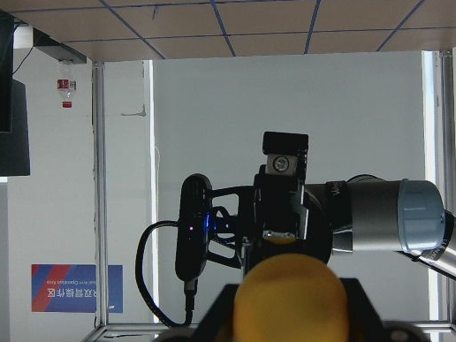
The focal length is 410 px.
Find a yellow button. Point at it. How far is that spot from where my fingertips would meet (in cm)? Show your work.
Where the fingertips would meet: pixel (288, 303), depth ≈ 16.0 cm
Yellow button: pixel (290, 315), depth ≈ 12.9 cm
Ahead = object depth - fingertip depth = 12.9 - 16.0 = -3.1 cm
Right of the fingertips ≈ -0.2 cm
Down from the fingertips ≈ -0.7 cm
Distance = √(ahead² + right² + down²) = √((-3.1)² + (-0.2)² + (-0.7)²) = 3.2 cm
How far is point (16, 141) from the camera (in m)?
1.27
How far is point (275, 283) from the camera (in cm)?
13.3
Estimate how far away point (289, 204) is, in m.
0.25
